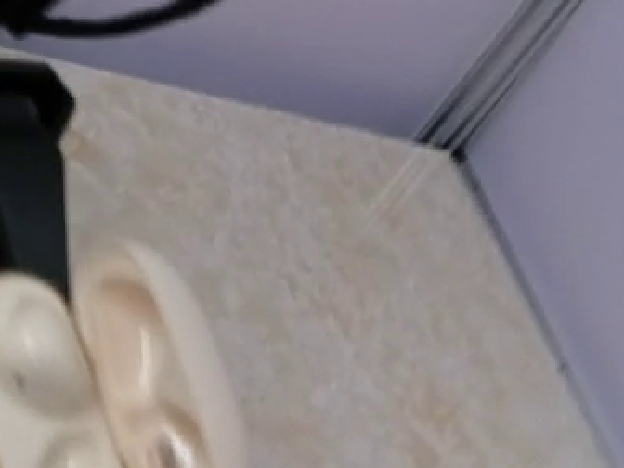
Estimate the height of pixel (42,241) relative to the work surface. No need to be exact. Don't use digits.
twenty-nine centimetres
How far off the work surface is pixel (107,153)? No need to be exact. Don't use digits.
zero centimetres
